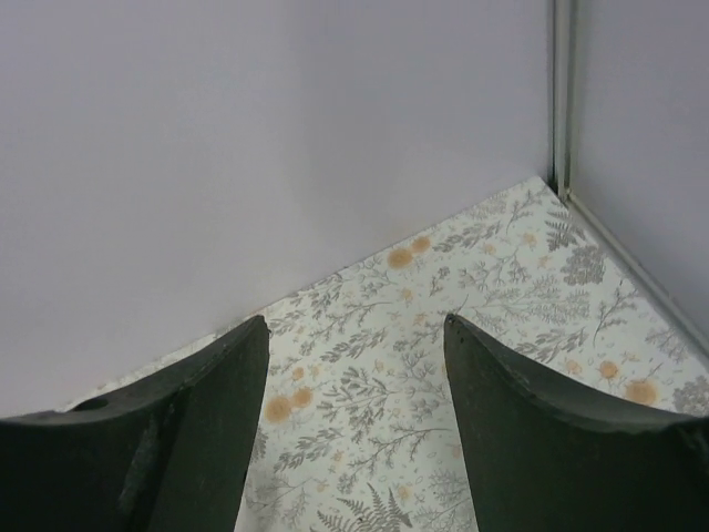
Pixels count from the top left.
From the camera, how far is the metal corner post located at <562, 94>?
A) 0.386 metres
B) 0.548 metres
B
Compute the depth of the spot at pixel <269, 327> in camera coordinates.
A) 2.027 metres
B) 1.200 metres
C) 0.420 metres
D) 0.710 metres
D
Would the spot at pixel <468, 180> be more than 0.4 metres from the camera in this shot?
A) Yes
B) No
A
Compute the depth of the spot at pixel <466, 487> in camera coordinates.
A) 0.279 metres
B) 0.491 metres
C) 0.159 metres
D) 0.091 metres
B
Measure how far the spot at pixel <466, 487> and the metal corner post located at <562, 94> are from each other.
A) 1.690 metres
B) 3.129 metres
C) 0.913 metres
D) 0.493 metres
D
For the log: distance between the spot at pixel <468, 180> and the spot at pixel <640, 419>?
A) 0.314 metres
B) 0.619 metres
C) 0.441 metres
B
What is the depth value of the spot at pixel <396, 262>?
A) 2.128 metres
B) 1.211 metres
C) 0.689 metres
C
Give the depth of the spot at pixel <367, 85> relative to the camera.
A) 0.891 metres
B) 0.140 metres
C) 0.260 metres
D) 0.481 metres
D
